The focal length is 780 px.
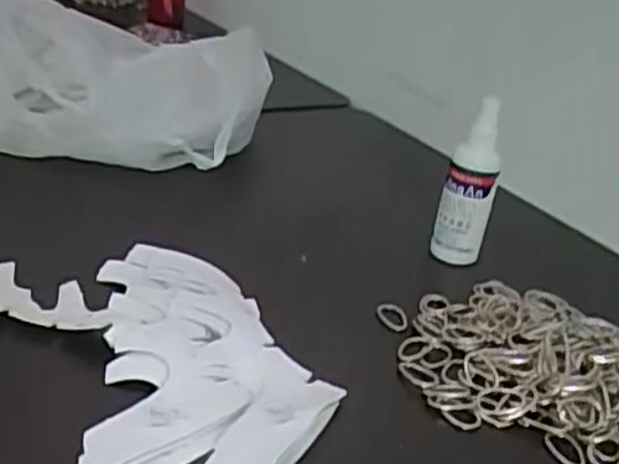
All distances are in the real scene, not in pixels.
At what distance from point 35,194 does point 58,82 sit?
0.106 metres

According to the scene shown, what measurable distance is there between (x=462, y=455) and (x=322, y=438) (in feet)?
0.257

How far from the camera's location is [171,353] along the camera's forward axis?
46.0 cm

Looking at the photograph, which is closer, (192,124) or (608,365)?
(608,365)

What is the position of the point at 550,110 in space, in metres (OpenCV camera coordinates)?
(0.214, -0.108, 0.702)

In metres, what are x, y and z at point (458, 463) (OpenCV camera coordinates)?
(0.081, 0.125, 0.425)

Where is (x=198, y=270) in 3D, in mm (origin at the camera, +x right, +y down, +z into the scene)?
(-77, 27, 538)

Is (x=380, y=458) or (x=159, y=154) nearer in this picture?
(x=380, y=458)

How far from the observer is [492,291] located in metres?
0.581

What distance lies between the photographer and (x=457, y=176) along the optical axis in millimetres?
602

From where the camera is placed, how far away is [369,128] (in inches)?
36.22

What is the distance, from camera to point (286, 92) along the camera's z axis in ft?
2.861

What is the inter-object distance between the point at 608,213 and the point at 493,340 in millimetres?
360

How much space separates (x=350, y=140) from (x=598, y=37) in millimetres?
315

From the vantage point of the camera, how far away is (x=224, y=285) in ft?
1.761

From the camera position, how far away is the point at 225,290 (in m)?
0.529

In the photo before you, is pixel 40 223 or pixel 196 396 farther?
pixel 40 223

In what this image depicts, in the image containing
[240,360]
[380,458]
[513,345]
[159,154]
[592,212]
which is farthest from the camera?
[592,212]

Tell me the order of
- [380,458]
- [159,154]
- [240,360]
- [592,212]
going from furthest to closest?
[592,212], [159,154], [240,360], [380,458]

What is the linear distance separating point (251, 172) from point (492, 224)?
0.257 m

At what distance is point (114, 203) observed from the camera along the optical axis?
0.709 m

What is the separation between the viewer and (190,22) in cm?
112.5

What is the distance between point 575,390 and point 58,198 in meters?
0.464
